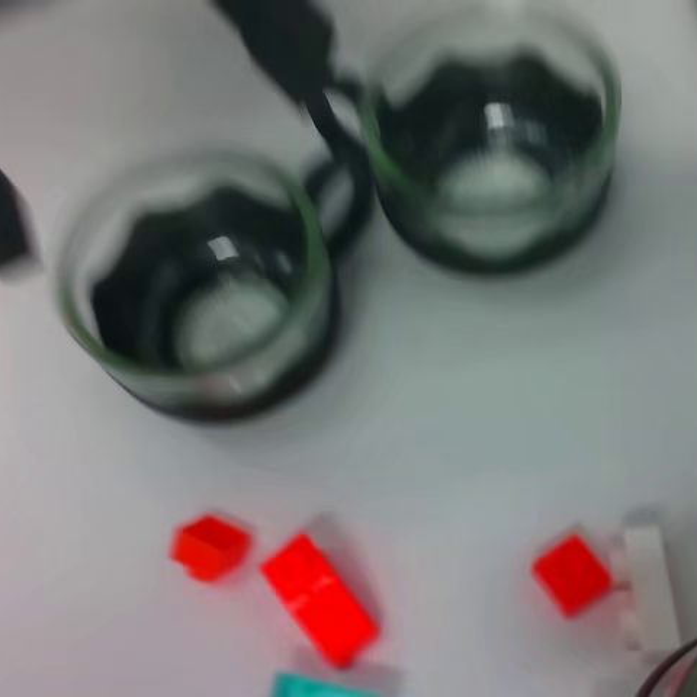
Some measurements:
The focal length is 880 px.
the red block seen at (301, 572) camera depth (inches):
9.7
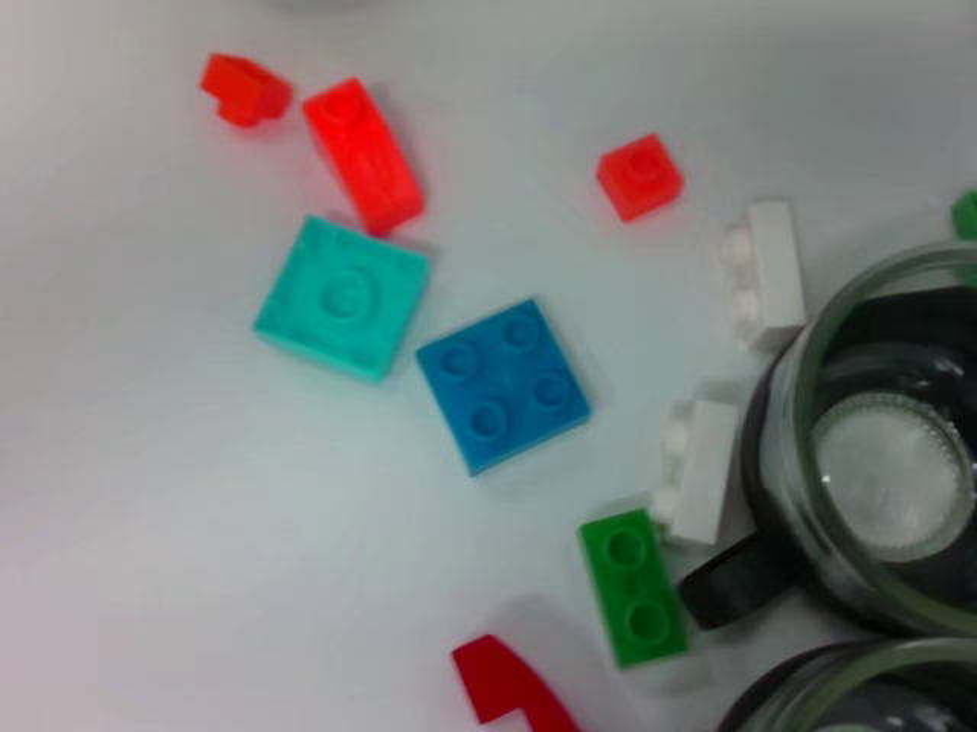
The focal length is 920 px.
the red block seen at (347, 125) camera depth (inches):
9.1
